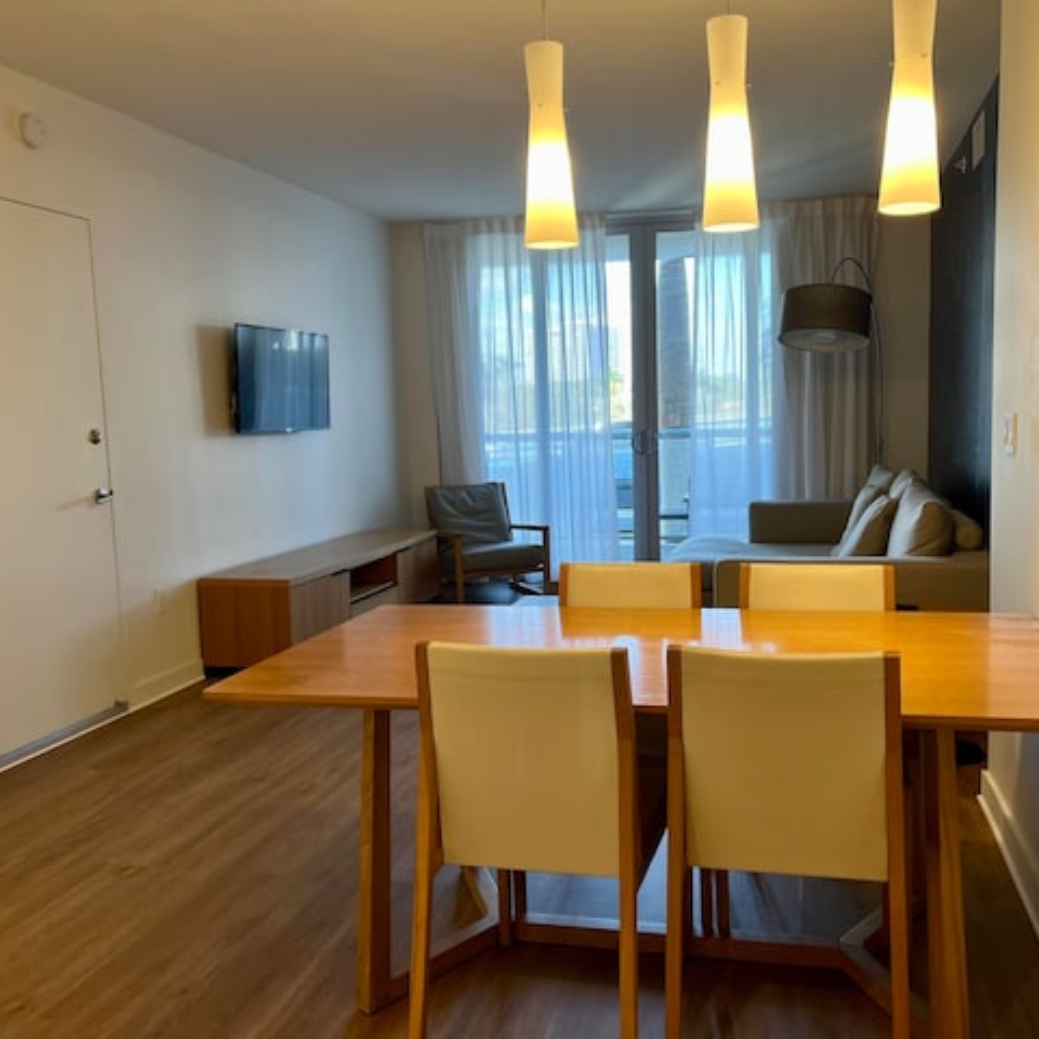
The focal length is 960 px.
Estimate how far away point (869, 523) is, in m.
4.37
